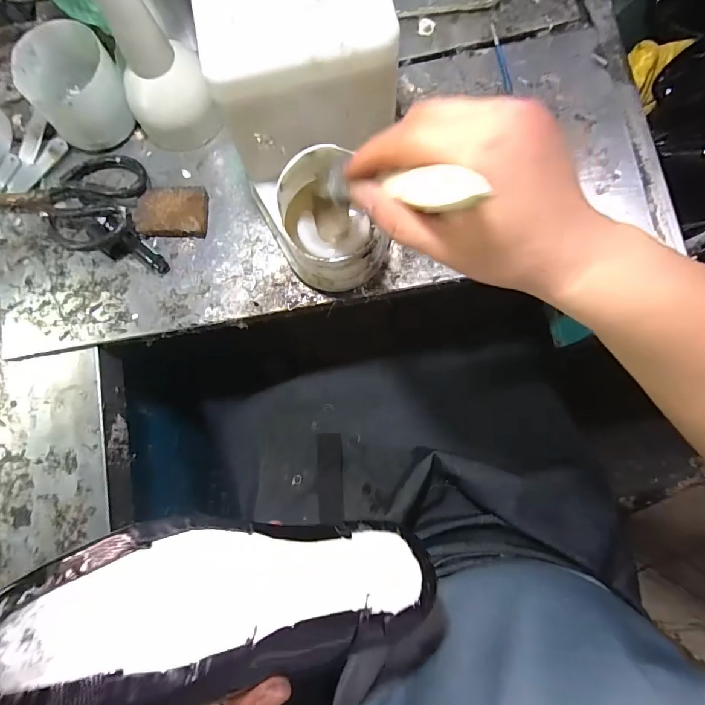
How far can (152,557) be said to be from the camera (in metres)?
0.205

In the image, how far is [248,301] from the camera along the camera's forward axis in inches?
15.57

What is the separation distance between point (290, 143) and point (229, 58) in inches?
2.85

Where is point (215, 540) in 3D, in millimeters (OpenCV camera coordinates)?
(-78, 107, 221)

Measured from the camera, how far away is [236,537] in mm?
229

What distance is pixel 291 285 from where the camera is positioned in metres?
0.397

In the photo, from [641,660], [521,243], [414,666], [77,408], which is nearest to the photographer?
[521,243]

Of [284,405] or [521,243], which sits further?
[284,405]

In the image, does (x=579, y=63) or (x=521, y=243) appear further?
(x=579, y=63)

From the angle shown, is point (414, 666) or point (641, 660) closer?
point (641, 660)

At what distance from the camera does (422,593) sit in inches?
9.94

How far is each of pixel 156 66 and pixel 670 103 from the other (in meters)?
0.579

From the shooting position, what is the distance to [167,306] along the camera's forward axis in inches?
15.65

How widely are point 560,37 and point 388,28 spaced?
0.285 meters

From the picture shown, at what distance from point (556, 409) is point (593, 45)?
38.9 cm

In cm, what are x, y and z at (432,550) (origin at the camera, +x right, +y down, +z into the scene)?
(8.5, 21.3, 42.4)

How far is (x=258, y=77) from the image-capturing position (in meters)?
0.267

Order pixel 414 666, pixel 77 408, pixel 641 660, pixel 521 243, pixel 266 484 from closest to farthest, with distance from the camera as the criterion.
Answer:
pixel 521 243 < pixel 641 660 < pixel 414 666 < pixel 77 408 < pixel 266 484

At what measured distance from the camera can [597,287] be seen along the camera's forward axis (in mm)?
208

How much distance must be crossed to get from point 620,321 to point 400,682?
0.295 meters

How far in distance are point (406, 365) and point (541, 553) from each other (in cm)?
26.9

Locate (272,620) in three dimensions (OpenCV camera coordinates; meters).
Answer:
(-0.044, 0.145, 0.210)

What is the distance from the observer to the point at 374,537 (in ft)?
0.876
